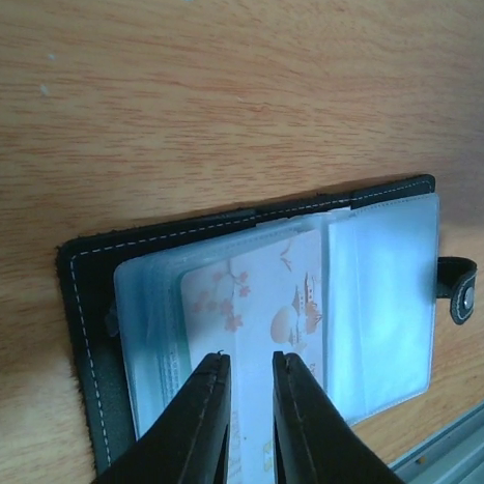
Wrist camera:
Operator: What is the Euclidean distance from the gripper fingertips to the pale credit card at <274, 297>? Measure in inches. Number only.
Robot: 1.3
